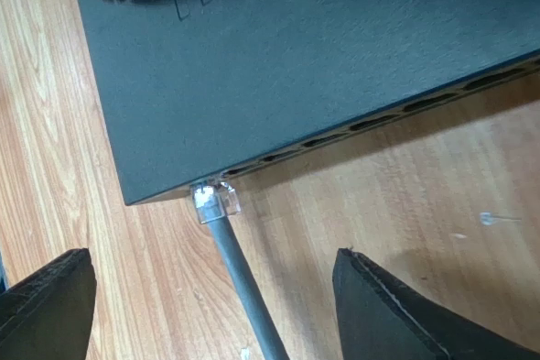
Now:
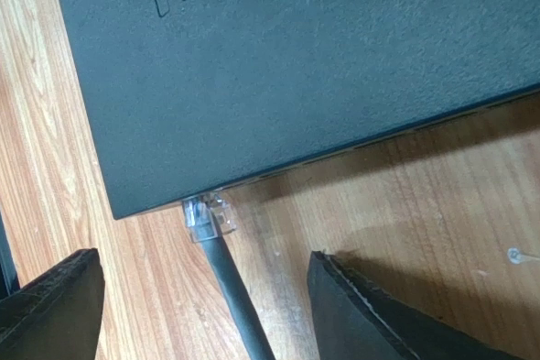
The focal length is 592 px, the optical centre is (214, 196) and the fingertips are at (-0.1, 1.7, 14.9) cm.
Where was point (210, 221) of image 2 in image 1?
[217, 203]
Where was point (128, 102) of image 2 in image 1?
[146, 95]
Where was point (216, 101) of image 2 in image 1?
[232, 89]
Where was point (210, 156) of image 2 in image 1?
[224, 138]
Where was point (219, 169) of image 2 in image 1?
[232, 150]
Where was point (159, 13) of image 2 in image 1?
[180, 16]
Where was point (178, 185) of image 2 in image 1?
[192, 167]
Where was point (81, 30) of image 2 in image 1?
[101, 34]
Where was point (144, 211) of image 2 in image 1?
[154, 196]
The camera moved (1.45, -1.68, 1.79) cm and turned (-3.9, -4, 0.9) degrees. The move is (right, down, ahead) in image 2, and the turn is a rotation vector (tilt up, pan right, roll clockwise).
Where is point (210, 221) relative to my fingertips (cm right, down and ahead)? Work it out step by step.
In image 1: (217, 203)
Lens distortion: small
With the camera's turn undone = (217, 203) rotated by (3.9, 4, -0.9) degrees = (258, 162)
Shift in y = 162 - 221 = -59 px
Pixels from centre = 162 - 196 = -34 px
Depth = (focal length × move down - pixels from centre × move ahead) / shift = (592 × (-1.68) - (-34) × 1.79) / (-59) = (-994.56 - (-60.86)) / (-59) = -933.7 / (-59) = 15.8 cm
Right of the camera = (x - centre x) × depth / focal length = (210 - 214) × 15.8 / 592 = -0.1 cm
Down from the camera = (y - centre y) × depth / focal length = (221 - 196) × 15.8 / 592 = 0.7 cm
Offset = (right, down, depth) - fingertips = (-0.1, 0.7, 15.8) - (-0.1, 1.7, 14.9) = (0.0, -1.0, 0.9) cm
If I closed now, would that point be between the fingertips? maybe
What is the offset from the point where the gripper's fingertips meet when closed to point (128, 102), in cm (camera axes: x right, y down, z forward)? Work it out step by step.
In image 1: (146, 95)
Lens distortion: small
With the camera's turn undone = (146, 95) rotated by (3.9, 4, -0.9) degrees = (185, 54)
Shift in x = 185 - 128 = 57 px
Pixels from centre = 185 - 214 = -29 px
Depth = (focal length × move right - pixels from centre × move ahead) / shift = (592 × 1.45 - (-29) × 1.79) / 57 = (858.4 - (-51.91)) / 57 = 910.31 / 57 = 16.0 cm
Right of the camera = (x - centre x) × depth / focal length = (128 - 214) × 16.0 / 592 = -2.3 cm
Down from the camera = (y - centre y) × depth / focal length = (102 - 196) × 16.0 / 592 = -2.5 cm
Offset = (right, down, depth) - fingertips = (-2.3, -2.5, 16.0) - (-0.1, 1.7, 14.9) = (-2.2, -4.2, 1.1) cm
If I closed now, would that point be between the fingertips? no
